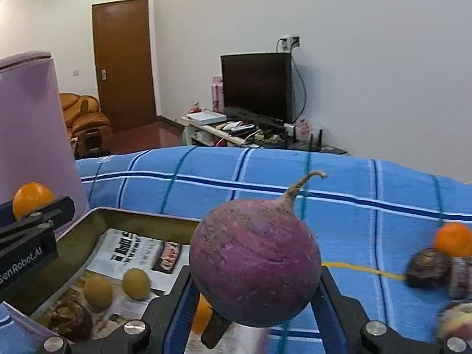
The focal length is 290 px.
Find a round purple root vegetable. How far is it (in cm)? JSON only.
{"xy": [255, 259], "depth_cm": 8.6}
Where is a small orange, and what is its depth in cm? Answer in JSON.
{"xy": [453, 239], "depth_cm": 22.1}
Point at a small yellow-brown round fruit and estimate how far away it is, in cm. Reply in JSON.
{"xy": [137, 286], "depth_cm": 21.0}
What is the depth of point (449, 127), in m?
1.000
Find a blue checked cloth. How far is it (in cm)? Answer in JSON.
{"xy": [374, 213], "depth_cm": 28.0}
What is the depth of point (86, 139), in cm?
269.4
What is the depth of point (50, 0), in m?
2.478
